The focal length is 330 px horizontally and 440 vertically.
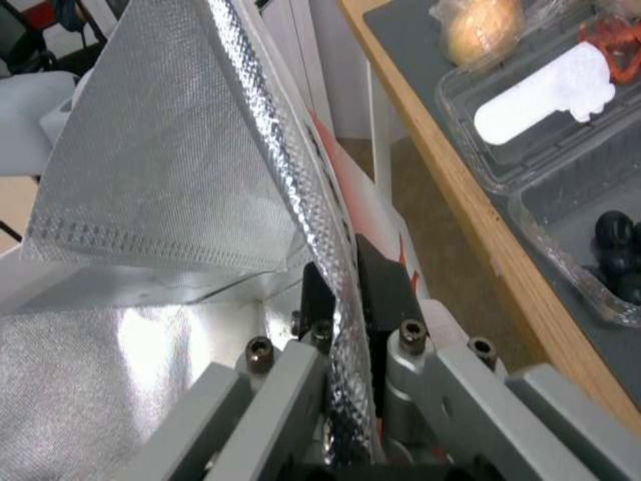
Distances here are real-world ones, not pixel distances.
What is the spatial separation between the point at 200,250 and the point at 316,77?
1.254 m

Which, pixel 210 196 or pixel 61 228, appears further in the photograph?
pixel 210 196

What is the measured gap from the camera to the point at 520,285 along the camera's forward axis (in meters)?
0.238

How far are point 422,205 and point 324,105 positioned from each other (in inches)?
20.48

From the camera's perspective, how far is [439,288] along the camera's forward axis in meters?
1.066

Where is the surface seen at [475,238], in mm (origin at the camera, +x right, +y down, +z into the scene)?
(132, -2, 277)

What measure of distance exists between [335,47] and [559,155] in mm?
1182

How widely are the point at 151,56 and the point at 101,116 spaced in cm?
2.6

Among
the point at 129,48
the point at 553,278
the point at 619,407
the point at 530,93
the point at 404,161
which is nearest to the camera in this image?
the point at 129,48

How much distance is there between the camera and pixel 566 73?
0.289 metres

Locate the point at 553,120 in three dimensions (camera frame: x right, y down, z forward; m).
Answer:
(0.203, -0.080, 0.280)

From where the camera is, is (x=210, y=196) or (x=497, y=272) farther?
(x=497, y=272)

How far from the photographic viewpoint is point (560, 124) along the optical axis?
0.912ft

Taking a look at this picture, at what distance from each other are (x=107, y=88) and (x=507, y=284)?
0.260 metres

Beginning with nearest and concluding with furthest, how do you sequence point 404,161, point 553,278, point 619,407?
1. point 619,407
2. point 553,278
3. point 404,161

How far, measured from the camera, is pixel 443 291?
105.8cm

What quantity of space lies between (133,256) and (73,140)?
5.0 centimetres

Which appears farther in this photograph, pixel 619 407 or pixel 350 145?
pixel 350 145

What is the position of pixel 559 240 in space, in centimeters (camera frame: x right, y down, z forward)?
(18.1, -0.1, 24.3)

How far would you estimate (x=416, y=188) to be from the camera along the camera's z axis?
1311mm

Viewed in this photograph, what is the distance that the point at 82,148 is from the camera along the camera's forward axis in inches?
4.88

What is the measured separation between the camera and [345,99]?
1454 millimetres

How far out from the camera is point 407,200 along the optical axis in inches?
50.87
